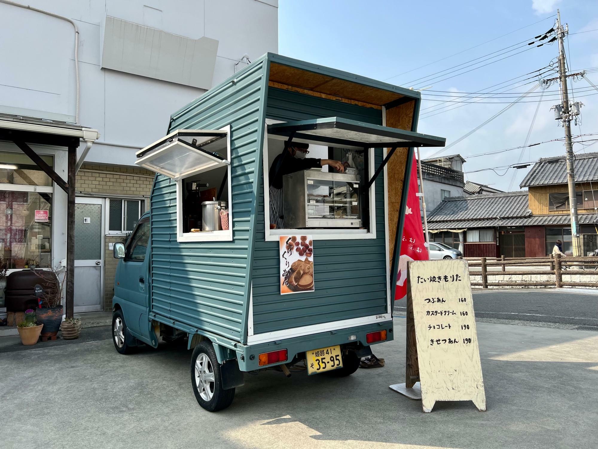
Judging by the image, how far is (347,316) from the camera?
4.14 meters

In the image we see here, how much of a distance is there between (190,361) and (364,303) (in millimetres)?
2426

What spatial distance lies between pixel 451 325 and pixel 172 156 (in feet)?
10.1

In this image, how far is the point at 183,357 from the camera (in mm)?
5762

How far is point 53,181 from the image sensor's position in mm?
7523

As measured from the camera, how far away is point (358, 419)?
369 cm

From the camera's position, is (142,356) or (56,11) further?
(56,11)

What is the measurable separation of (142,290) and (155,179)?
140 centimetres

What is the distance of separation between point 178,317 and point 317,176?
81.4 inches

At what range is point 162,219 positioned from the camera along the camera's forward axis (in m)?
5.05

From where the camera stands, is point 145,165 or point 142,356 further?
point 142,356

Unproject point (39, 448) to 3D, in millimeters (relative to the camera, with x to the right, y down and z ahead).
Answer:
(-1935, 1667, 3252)

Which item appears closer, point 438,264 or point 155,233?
point 438,264

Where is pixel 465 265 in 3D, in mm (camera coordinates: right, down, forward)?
(1585, 393, 4137)

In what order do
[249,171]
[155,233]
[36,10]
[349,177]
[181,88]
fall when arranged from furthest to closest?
[181,88] → [36,10] → [155,233] → [349,177] → [249,171]

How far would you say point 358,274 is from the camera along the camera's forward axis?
4.29 meters

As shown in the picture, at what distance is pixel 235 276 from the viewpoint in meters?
3.62

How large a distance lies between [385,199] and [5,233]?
6.76 m

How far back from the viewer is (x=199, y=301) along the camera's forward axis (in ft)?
13.7

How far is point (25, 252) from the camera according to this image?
7.73 metres

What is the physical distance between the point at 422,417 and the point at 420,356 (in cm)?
49

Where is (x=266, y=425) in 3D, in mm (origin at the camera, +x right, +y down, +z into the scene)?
(-265, 1655, 3594)

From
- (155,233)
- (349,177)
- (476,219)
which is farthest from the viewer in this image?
(476,219)
